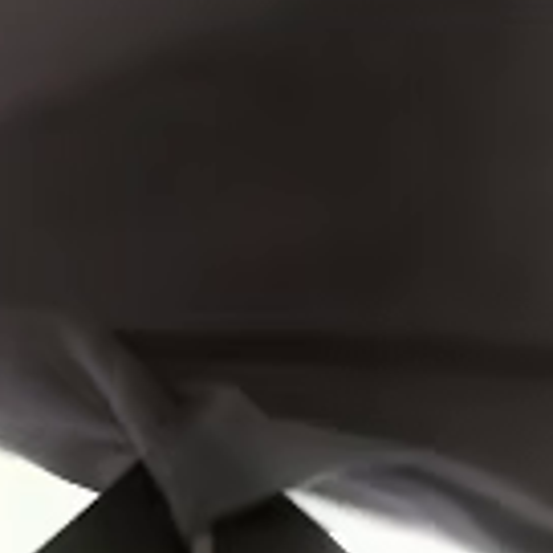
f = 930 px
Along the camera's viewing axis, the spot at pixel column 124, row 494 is 156 millimeters out.
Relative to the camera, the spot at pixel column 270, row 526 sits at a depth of 145 millimeters.
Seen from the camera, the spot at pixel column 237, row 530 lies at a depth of 144 millimeters.
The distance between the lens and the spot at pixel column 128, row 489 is 158 millimeters.
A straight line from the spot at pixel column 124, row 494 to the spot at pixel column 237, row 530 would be 23 millimeters long.
